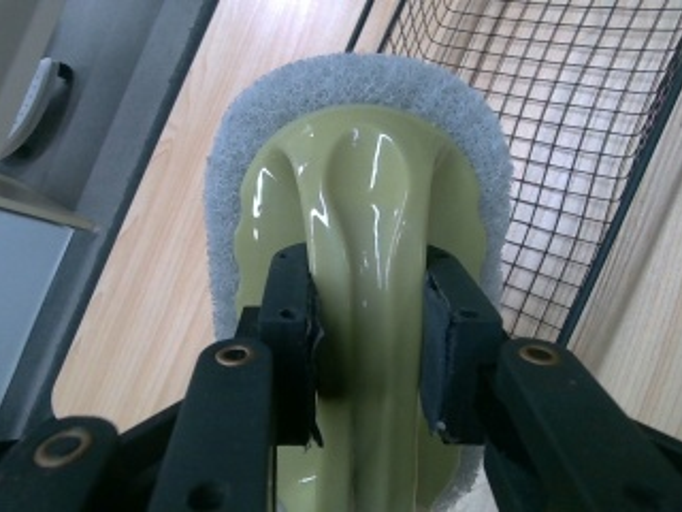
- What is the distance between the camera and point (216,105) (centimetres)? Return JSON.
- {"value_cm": 42.5}
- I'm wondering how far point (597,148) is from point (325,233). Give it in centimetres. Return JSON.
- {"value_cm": 25.0}
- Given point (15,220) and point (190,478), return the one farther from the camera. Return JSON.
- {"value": "point (15,220)"}
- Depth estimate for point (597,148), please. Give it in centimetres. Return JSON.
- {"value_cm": 27.9}
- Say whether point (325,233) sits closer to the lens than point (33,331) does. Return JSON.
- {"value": true}
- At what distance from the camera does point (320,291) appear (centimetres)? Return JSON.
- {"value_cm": 9.0}
